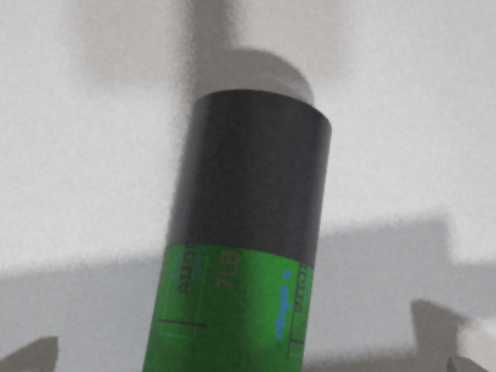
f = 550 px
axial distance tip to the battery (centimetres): 0.6
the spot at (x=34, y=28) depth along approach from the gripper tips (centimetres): 6.8
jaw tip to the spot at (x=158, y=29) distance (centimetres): 9.1
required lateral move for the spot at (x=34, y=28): left
